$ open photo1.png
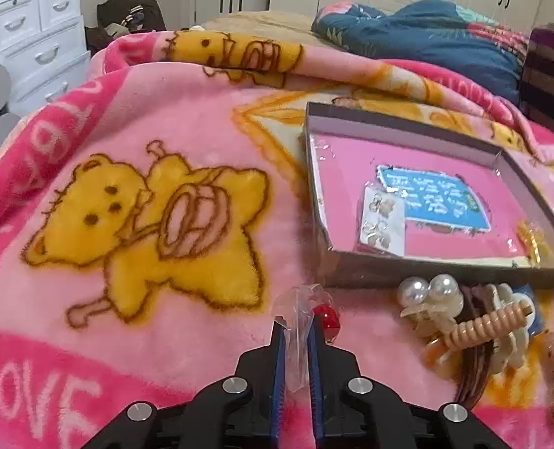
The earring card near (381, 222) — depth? That's 23.7 centimeters.
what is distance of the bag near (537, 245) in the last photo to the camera It's roughly 24.6 centimeters from the lens.
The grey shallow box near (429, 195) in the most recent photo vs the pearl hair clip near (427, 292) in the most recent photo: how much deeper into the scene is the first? My estimate is 11.2 centimeters.
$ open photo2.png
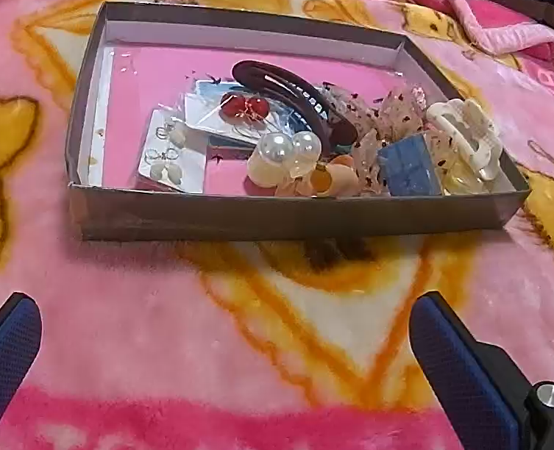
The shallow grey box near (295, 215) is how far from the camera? It's 23.7 centimeters away.
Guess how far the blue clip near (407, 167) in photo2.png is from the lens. I'd estimate 27.8 centimeters.
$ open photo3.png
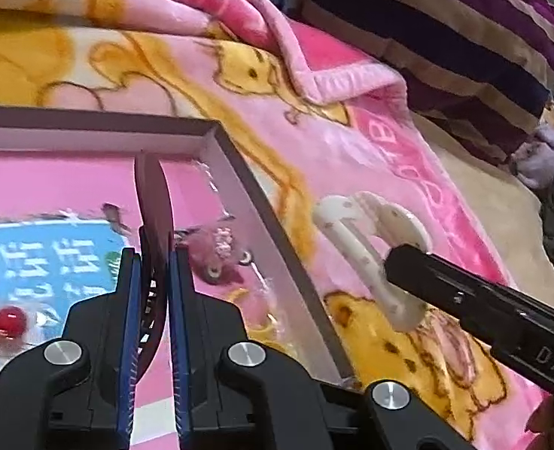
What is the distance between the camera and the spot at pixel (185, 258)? That's 11.5 centimeters.
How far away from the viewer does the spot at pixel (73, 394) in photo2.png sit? The depth is 16.7 centimeters.
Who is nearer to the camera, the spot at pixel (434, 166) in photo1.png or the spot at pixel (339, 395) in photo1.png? The spot at pixel (339, 395) in photo1.png is closer to the camera.
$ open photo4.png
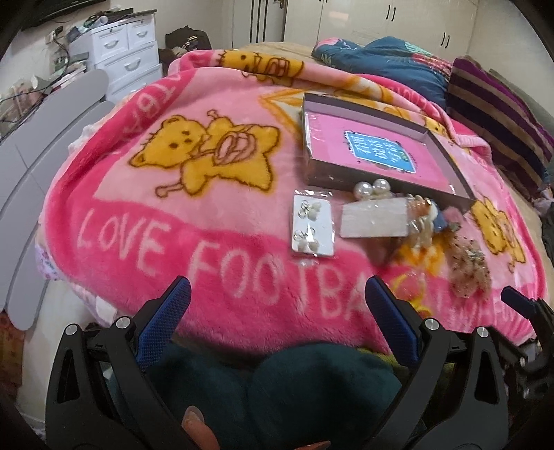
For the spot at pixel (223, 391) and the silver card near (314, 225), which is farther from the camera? The silver card near (314, 225) sits farther back.
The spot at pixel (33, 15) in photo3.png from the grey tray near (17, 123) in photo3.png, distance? 16.8 centimeters
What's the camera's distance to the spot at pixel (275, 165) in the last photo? Somewhere near 26.8 centimeters.
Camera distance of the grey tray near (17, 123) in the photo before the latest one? I'd estimate 26.0 centimeters.
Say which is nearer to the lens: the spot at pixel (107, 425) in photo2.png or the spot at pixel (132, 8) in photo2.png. The spot at pixel (107, 425) in photo2.png, by the look of it.
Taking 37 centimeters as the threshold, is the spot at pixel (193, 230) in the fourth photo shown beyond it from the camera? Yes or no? no
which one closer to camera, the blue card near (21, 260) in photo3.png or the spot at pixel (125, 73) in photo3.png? The blue card near (21, 260) in photo3.png.
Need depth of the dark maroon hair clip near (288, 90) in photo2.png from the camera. The depth is 31.2 centimeters.
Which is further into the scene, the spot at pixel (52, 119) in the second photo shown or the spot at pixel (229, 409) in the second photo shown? The spot at pixel (52, 119) in the second photo shown is further.
